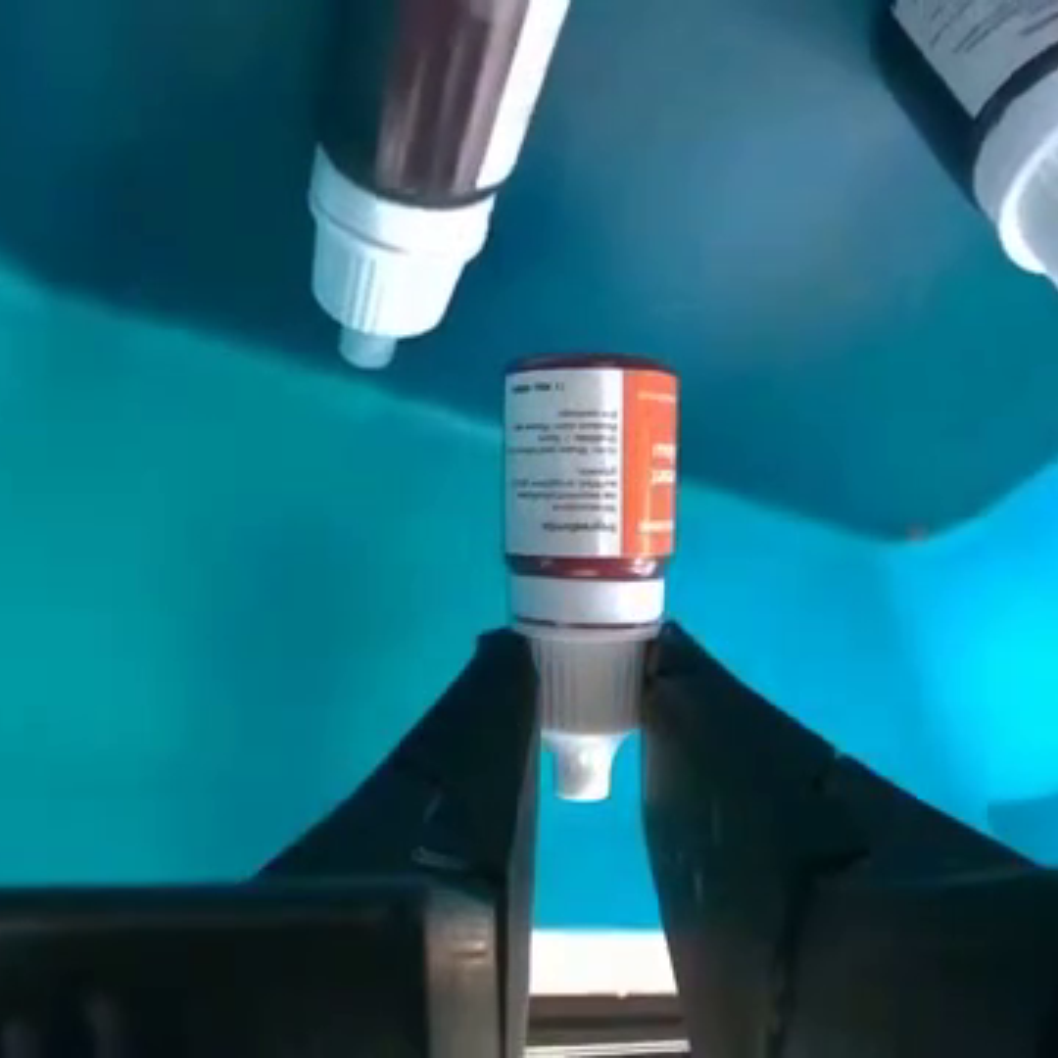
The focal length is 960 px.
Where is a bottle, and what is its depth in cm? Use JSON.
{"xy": [442, 60], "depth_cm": 7.7}
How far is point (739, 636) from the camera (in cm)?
15.8
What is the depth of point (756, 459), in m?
0.157
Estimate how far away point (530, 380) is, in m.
0.098
